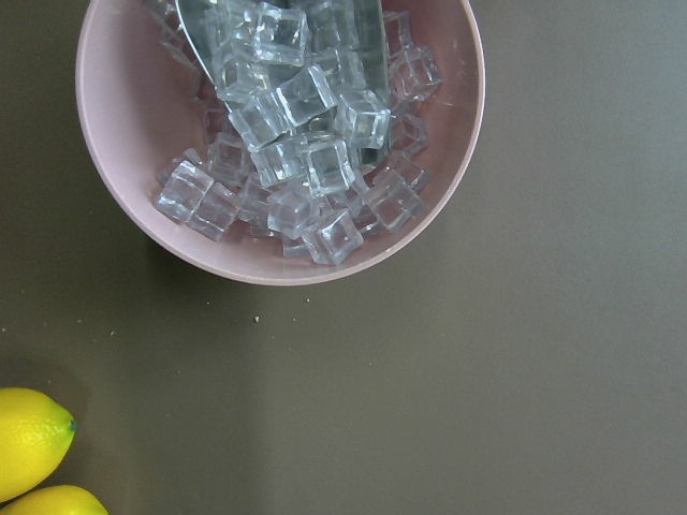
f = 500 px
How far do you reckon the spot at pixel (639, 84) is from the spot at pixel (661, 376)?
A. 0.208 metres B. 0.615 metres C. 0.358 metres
A

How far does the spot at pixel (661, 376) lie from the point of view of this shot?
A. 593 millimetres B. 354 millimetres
B

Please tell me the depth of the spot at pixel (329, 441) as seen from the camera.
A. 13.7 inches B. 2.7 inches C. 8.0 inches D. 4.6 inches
A

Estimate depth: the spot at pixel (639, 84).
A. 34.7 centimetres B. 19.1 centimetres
A

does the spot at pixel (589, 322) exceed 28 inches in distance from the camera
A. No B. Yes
A

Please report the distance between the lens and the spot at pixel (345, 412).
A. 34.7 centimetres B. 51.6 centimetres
A

